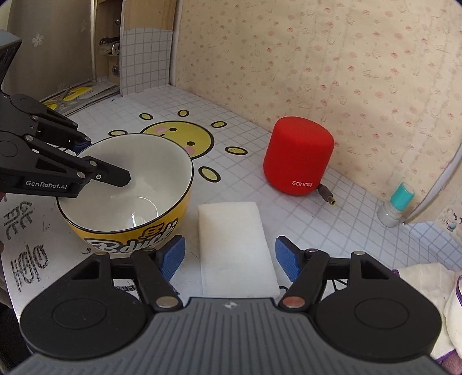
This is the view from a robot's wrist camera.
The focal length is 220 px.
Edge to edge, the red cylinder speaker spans 7.4 centimetres.
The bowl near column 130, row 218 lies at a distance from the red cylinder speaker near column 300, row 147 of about 18.9 centimetres.
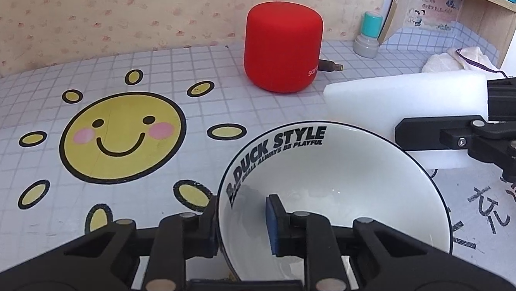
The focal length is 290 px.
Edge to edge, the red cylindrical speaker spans 7.5 centimetres.
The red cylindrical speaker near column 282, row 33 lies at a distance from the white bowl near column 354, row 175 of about 14.6 centimetres.
